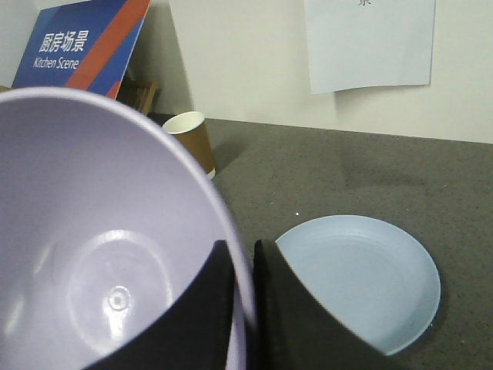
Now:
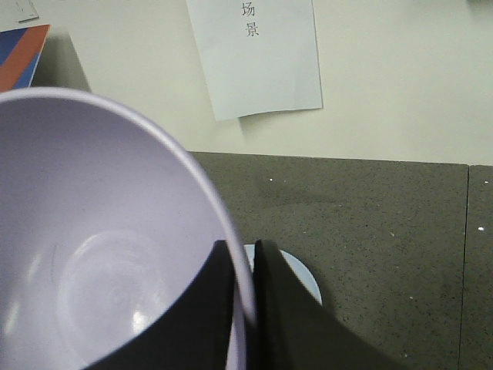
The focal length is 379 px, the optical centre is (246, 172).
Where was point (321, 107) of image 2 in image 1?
[428, 83]
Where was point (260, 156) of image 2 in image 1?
[350, 132]
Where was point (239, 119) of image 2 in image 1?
[334, 93]
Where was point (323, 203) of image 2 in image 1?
[426, 182]
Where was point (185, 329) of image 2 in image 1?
on the gripper
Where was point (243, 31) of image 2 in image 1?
[354, 0]
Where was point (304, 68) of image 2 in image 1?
[416, 41]
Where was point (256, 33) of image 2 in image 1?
[368, 2]
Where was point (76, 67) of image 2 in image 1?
[172, 37]
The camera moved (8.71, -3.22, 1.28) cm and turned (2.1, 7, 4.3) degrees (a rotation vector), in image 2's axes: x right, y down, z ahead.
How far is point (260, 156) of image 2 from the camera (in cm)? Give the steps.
In image 1: (350, 132)
Lens distortion: small
With the camera's turn undone = (350, 132) rotated by (-2.1, -7, -4.3) degrees = (299, 141)
Shift in x = 299 - 260 = 39 px
Pixels from centre = 299 - 246 = 53 px
Depth = (focal length · move right - pixels from centre · move ahead) / shift = (379 · 8.71 - 53 · 1.28) / 39 = (3301.09 - 67.84) / 39 = 3233.25 / 39 = 82.9 cm
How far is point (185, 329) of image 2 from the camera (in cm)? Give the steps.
In image 1: it moves with the camera, so can't triangulate
Depth ≈ 6.9 cm
